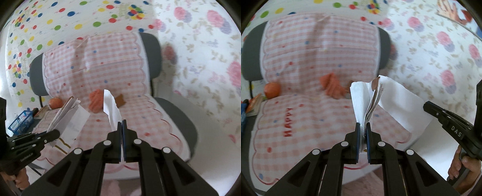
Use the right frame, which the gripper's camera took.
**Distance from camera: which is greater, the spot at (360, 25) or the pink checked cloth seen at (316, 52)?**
My answer is the spot at (360, 25).

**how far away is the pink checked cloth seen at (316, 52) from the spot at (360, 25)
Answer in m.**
Best guess: 0.264 m.

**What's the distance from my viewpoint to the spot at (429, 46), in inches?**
Roughly 16.3 in from the viewpoint.

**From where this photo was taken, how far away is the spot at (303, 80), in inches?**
The spot at (303, 80) sits about 12.8 in away.

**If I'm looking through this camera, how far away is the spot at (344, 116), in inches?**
The spot at (344, 116) sits about 10.0 in away.

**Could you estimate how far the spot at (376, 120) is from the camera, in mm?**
The depth is 281 mm.

